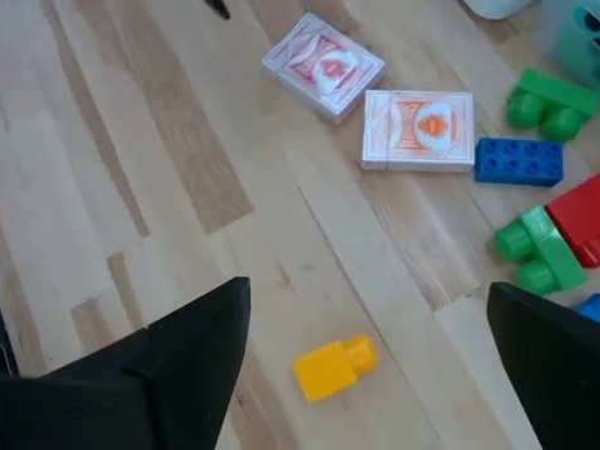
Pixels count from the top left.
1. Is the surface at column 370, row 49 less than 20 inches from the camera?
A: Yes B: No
A
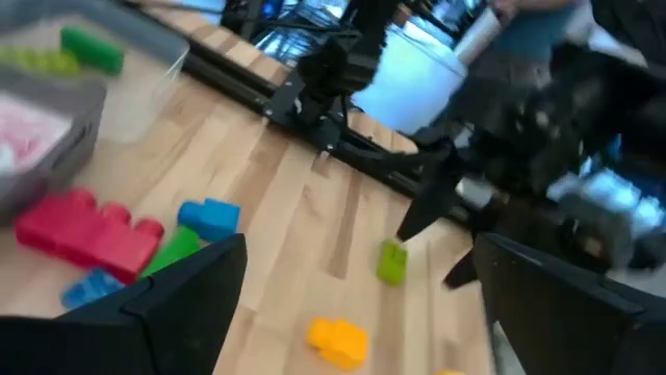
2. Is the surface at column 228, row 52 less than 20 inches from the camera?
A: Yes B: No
B
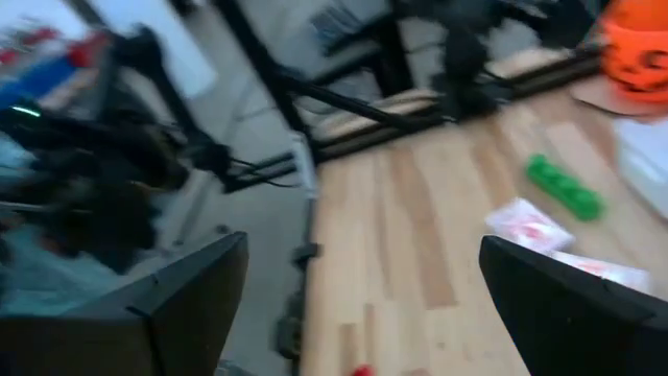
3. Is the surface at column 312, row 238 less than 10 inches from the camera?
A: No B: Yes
A
